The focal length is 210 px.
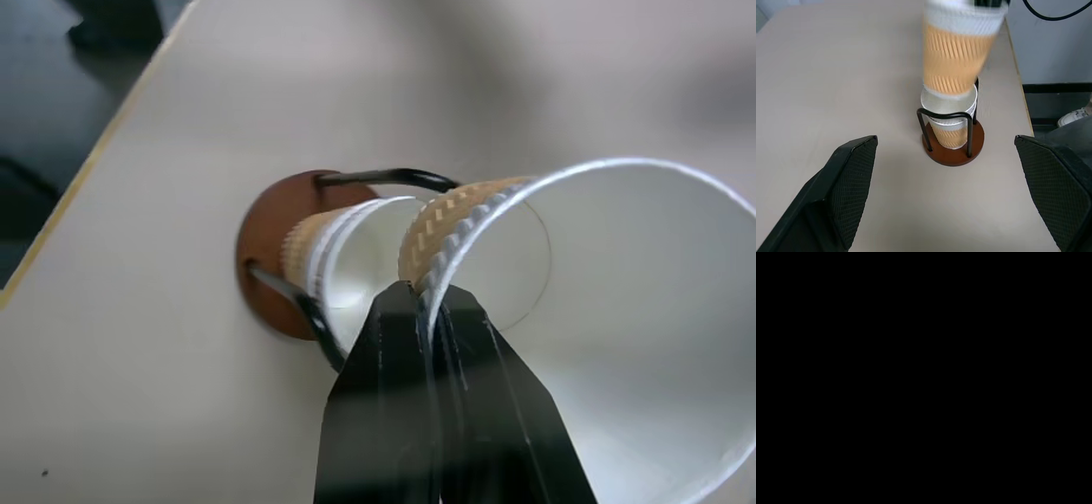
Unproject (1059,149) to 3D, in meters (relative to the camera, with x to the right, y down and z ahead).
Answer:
(0.049, 0.008, 0.075)

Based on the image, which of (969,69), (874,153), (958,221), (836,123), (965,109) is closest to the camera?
(874,153)

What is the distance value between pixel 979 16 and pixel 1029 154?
0.110 m

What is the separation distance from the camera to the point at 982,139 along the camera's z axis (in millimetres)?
341

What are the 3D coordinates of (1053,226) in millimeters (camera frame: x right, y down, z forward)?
(47, 36, 74)

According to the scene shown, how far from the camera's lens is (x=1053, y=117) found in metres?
1.038

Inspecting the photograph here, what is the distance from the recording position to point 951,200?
0.304 m

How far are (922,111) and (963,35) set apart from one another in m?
0.108

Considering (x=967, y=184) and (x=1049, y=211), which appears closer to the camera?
(x=1049, y=211)

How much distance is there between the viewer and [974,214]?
0.289m

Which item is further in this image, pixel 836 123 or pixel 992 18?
pixel 836 123

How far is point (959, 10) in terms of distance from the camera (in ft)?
0.485

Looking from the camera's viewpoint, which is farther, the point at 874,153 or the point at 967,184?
the point at 967,184

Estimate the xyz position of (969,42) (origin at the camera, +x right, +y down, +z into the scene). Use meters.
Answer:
(0.037, -0.069, 0.168)

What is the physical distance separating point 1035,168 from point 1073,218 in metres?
0.025

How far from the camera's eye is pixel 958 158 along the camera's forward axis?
32.7 centimetres

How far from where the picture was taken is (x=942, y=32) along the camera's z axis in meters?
0.167

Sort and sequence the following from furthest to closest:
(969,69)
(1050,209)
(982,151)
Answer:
(982,151) → (969,69) → (1050,209)

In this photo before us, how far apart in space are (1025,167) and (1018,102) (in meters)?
0.315

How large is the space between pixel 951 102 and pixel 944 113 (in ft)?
0.055

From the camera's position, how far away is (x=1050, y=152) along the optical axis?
7.5 cm

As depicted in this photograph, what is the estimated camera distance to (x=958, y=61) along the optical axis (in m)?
0.185

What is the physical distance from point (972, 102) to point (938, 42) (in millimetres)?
97
